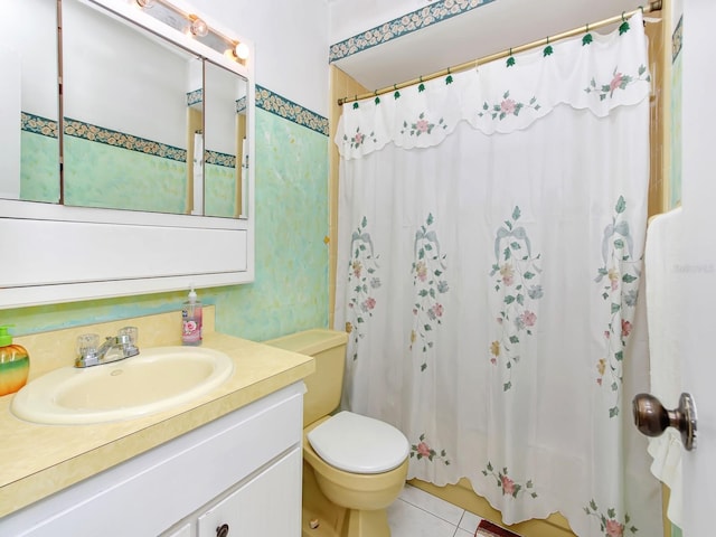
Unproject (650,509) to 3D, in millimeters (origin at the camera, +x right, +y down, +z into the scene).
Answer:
(1048, 864, 1196)

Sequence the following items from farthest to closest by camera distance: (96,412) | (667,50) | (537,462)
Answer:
(537,462) → (667,50) → (96,412)

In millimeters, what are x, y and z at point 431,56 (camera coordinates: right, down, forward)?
(383, -1107, 1744)

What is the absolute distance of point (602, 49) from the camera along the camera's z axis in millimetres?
1221

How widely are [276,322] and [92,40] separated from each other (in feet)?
3.91

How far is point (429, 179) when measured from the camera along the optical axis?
1.59 metres

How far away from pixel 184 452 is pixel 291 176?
126 centimetres

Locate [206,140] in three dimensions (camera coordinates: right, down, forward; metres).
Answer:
(-0.58, -0.49, 1.28)

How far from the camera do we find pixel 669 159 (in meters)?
1.10

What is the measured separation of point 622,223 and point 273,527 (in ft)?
4.93

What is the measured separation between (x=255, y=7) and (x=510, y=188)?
134 cm

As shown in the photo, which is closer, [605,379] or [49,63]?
[49,63]

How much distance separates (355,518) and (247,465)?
66 cm

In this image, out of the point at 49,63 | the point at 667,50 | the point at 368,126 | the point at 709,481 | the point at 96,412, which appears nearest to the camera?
the point at 709,481

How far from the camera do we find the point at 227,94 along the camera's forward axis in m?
1.34

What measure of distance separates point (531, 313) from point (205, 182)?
4.58 feet

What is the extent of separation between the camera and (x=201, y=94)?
126 cm

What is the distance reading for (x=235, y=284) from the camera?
4.62 feet

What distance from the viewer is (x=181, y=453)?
718 millimetres

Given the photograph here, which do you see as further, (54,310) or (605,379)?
(605,379)

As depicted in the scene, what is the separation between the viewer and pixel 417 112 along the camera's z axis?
63.4 inches

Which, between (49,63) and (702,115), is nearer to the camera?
(702,115)

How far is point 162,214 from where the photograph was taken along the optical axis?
3.72 feet
